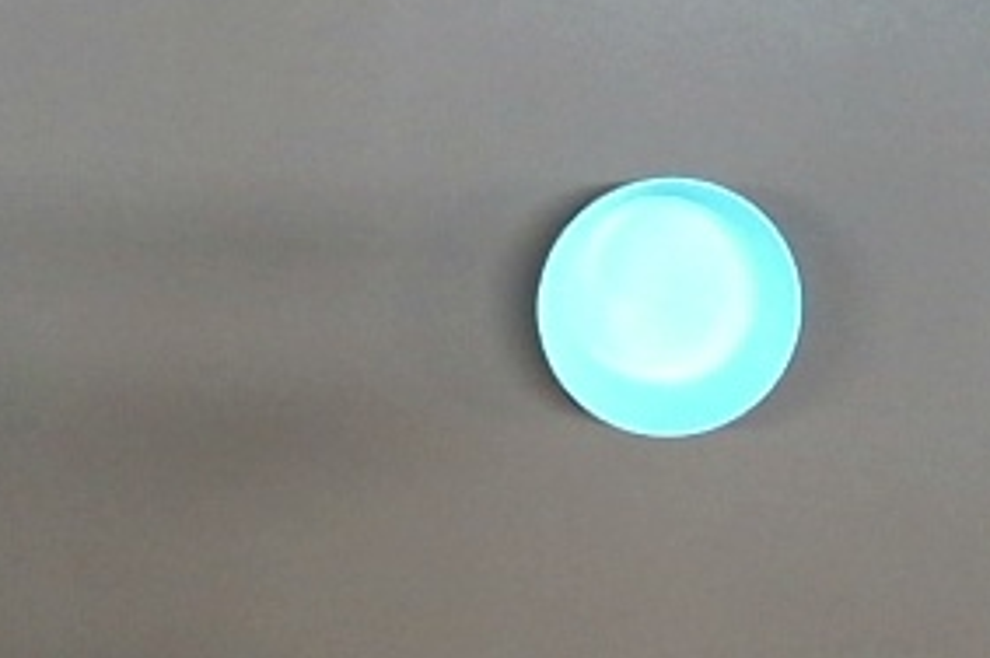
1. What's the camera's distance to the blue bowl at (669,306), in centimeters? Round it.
65 cm.
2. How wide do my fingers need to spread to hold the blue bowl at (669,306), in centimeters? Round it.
12 cm.
